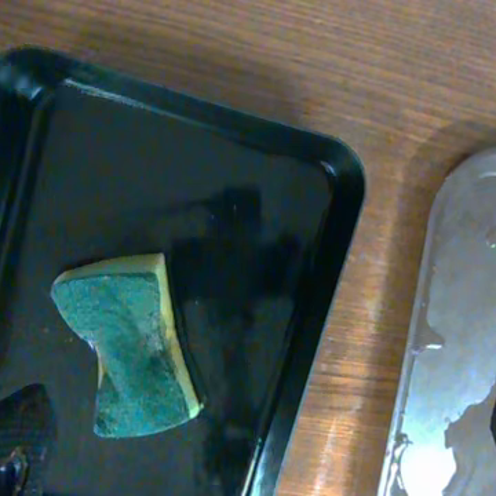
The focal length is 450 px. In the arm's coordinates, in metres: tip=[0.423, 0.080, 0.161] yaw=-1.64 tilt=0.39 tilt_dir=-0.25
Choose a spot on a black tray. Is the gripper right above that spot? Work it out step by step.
Black tray: at (15, 207)
Where the gripper would land: (253, 284)
Gap right in the picture ≈ -0.133 m
Gap up in the picture ≈ 0.044 m
Picture right, in the arm's axes = (cos(yaw), sin(yaw)) = (cos(-1.64), sin(-1.64)) = (-0.069, -0.998)
Picture up, in the arm's axes = (-sin(yaw), cos(yaw)) = (0.998, -0.069)
Move = gap right · picture right + gap up · picture up = -0.133 · (-0.069, -0.998) + 0.044 · (0.998, -0.069) = (0.053, 0.130) m
Goal = tip + move = (0.423, 0.080) + (0.053, 0.130) = (0.476, 0.210) m
Distance to move = √(0.053² + 0.130²) = 0.140 m
Lined up (within 0.02 m)? 0.140 ≥ 0.02, so no
